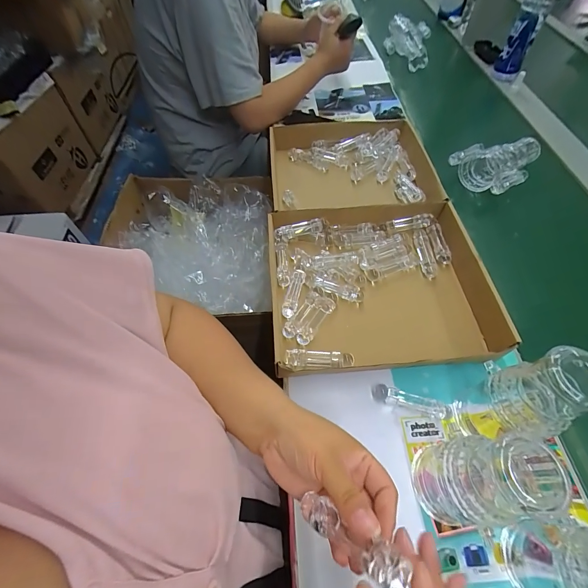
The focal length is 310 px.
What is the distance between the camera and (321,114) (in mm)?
815

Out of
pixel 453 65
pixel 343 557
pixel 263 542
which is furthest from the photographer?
pixel 453 65

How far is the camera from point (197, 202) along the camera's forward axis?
781 mm

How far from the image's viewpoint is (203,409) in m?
0.279

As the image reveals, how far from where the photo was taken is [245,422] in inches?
11.15

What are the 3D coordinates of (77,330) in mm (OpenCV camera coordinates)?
(-141, 24, 204)

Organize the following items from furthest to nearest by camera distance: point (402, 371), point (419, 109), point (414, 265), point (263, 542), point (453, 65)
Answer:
point (419, 109) > point (453, 65) > point (414, 265) > point (402, 371) > point (263, 542)

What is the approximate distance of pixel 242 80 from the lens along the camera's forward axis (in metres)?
0.748

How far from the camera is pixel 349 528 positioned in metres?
0.208

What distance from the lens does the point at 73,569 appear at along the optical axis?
0.161 metres

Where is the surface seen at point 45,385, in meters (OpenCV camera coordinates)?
(-0.144, 0.053, 0.181)

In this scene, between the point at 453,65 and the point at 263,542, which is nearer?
the point at 263,542

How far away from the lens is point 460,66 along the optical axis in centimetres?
94.5

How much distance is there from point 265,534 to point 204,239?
1.785ft

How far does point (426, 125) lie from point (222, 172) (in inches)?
27.54

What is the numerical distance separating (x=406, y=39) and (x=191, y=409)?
1.239m

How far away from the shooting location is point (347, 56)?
80.4 cm

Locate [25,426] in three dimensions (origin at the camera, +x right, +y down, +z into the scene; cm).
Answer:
(-14.3, 7.1, 16.8)

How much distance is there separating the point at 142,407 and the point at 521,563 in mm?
414

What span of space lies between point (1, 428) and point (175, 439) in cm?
10.4

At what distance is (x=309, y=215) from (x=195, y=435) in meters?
0.398

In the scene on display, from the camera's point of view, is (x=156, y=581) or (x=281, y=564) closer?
(x=156, y=581)

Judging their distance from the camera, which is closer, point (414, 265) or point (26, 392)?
point (26, 392)
